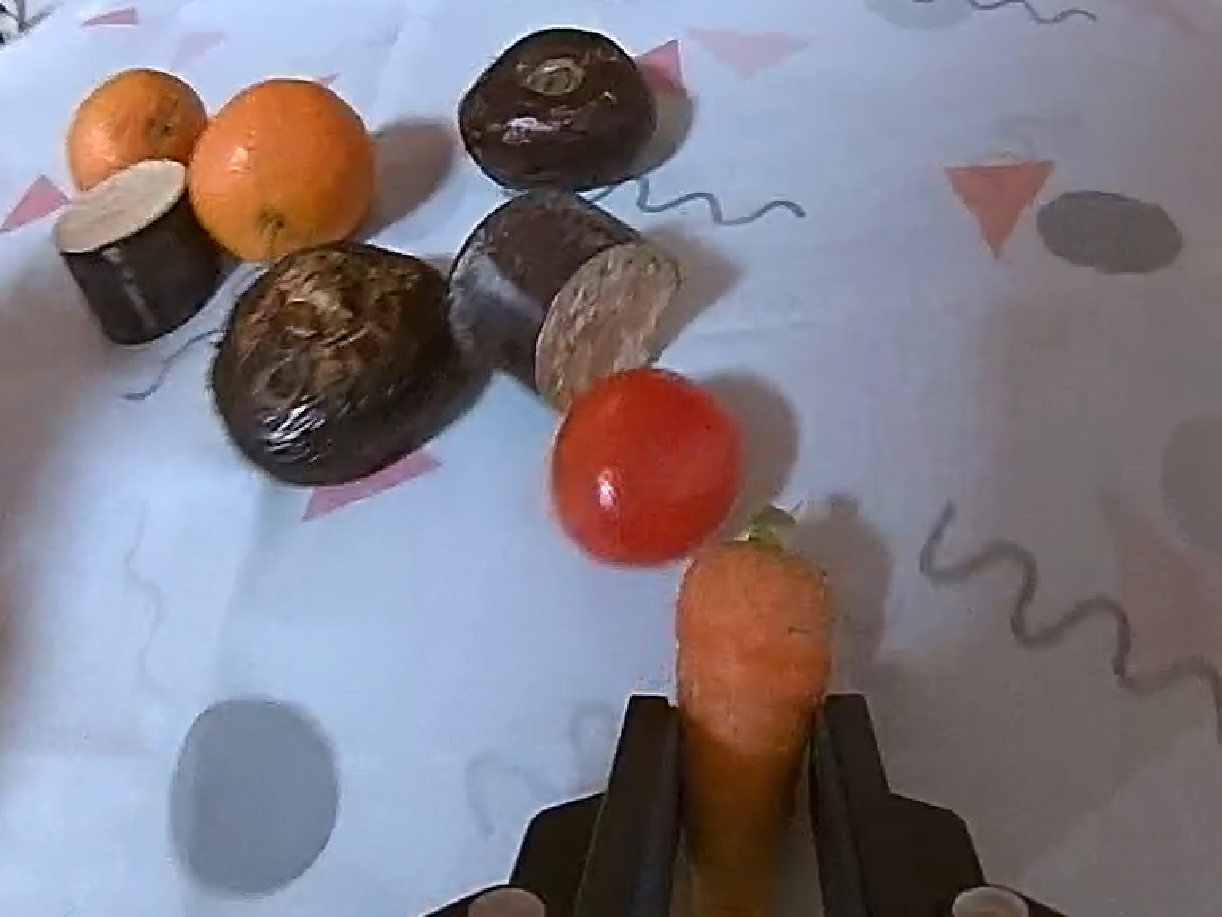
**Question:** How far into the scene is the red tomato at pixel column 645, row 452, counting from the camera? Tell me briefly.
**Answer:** It's about 13.9 cm away.

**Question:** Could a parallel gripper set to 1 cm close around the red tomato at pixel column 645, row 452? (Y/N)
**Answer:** N

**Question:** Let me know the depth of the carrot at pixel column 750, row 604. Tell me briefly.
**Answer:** It's 11.9 cm away.

